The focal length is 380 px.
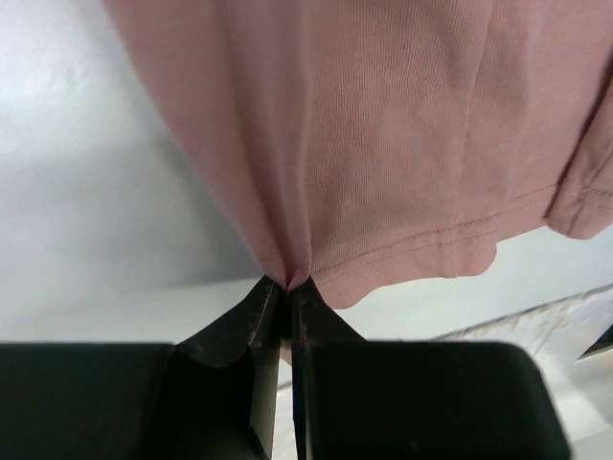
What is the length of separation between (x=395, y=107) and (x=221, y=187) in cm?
5.9

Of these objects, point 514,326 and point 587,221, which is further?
point 514,326

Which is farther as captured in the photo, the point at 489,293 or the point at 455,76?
the point at 489,293

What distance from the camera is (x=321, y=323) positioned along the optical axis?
0.090m

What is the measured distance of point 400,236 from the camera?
152mm

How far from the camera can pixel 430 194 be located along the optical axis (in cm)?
14.0

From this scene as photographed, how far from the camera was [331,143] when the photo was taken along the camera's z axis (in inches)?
4.59

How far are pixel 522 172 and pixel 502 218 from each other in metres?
0.022

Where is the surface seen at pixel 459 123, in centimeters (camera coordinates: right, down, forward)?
(5.3, -3.8, 12.6)

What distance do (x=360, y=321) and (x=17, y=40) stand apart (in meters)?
0.175

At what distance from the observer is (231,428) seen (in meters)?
0.069

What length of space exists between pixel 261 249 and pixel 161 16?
7.4 cm

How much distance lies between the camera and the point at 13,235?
0.111m

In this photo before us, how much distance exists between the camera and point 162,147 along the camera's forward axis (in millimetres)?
105

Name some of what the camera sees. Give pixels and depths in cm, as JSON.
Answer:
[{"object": "cloth", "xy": [383, 135], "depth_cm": 12.0}]

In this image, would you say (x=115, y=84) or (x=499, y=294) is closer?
(x=115, y=84)

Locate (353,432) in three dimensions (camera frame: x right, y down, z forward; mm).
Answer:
(5, 17, 33)

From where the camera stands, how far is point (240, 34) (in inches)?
3.48
